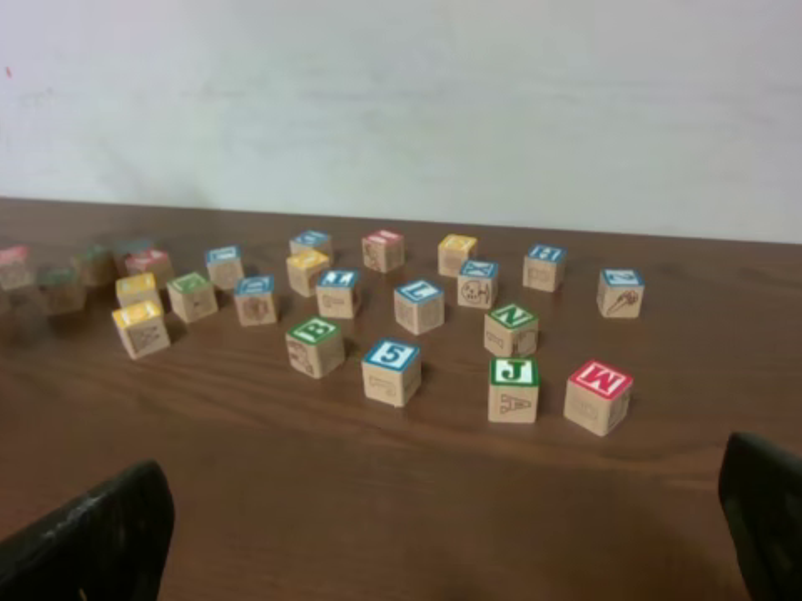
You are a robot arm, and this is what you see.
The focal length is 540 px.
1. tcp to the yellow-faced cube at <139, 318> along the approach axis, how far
approx. 30 cm
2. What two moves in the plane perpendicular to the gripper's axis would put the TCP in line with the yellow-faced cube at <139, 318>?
left by 22 cm and down by 11 cm
